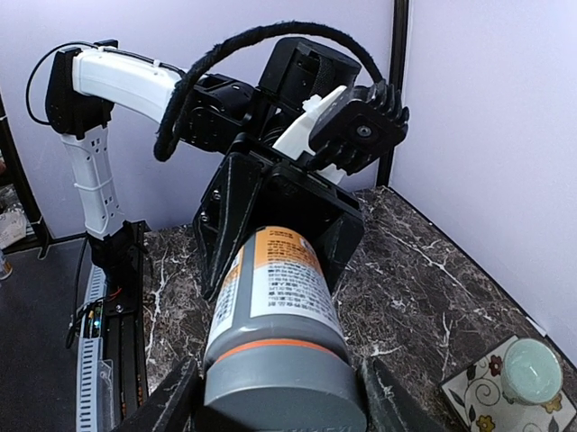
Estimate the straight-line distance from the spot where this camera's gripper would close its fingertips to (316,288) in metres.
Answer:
0.034

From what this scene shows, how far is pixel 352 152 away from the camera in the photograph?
0.160 m

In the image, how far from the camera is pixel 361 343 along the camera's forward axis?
18.58 inches

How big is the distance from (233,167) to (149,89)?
185 millimetres

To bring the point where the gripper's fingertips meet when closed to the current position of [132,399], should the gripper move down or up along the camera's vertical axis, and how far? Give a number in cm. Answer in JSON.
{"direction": "down", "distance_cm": 22.5}

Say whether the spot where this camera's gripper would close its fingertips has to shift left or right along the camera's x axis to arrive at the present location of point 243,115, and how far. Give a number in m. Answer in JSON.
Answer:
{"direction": "left", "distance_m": 0.032}

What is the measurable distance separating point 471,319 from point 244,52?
0.731 metres

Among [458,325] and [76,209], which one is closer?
[458,325]

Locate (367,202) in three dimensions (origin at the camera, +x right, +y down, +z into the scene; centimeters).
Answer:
(24.1, -4.1, 83.1)

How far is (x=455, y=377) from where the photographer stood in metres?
0.382

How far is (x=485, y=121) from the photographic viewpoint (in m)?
0.542

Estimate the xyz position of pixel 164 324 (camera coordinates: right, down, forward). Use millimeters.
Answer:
(-206, 192, 502)

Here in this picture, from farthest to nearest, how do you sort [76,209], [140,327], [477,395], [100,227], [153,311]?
[76,209], [153,311], [140,327], [100,227], [477,395]

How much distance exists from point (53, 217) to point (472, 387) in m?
0.980

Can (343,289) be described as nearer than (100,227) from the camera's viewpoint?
No

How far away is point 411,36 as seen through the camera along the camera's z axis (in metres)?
0.680

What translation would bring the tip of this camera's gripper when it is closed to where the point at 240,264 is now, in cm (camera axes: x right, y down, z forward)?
(-1.8, -3.1, 4.2)

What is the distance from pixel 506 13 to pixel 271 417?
718mm

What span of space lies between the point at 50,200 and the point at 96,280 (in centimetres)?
26.7

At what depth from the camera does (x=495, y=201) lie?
0.558 metres

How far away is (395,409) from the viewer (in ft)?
0.217

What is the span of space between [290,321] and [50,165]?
0.770 meters

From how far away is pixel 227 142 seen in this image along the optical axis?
10.36 inches

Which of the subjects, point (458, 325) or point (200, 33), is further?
point (200, 33)

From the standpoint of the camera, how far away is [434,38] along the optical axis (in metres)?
0.609

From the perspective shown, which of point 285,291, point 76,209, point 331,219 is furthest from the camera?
point 76,209

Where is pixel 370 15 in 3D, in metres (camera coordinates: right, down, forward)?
(0.233, -0.521, 0.660)
